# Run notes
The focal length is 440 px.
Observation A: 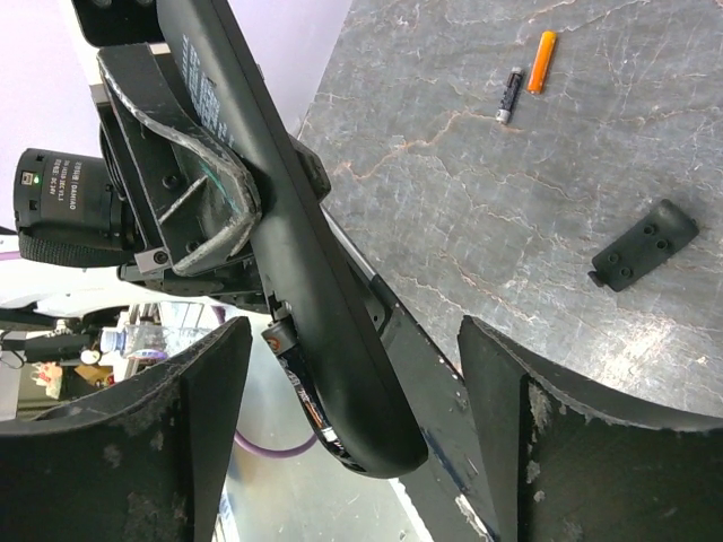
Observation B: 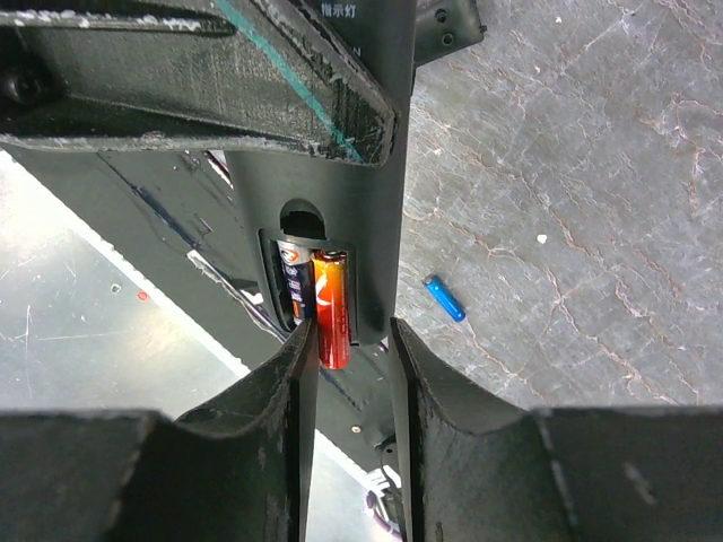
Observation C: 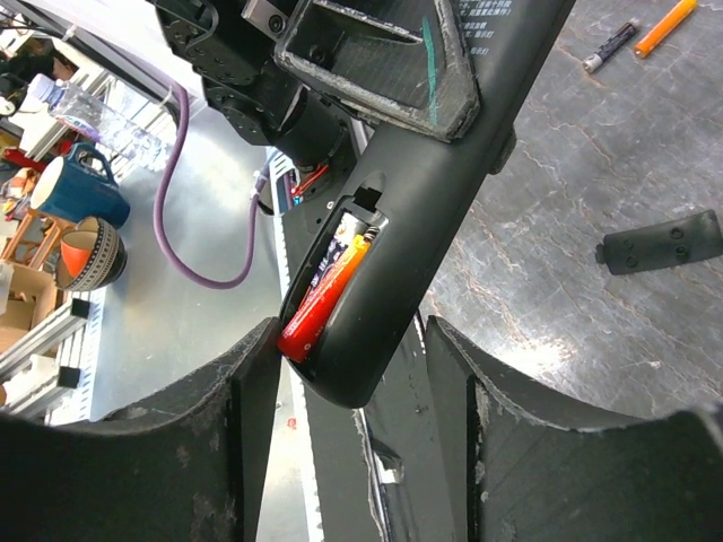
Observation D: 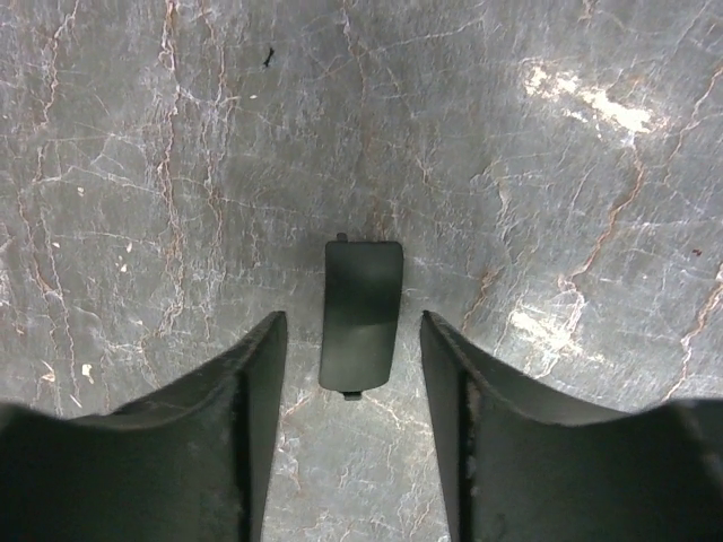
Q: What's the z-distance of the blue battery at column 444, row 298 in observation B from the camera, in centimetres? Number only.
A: 33.2
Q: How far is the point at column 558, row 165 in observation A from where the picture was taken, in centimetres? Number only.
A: 31.2
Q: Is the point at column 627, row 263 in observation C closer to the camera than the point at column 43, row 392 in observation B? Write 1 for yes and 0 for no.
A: 1
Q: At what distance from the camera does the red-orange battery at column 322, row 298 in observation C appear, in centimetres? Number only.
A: 13.3
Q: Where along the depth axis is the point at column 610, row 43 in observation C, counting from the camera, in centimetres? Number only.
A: 31.2
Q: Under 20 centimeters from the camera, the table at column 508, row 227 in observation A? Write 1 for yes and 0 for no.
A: 0
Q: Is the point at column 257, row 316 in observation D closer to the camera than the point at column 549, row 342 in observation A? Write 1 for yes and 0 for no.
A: 1
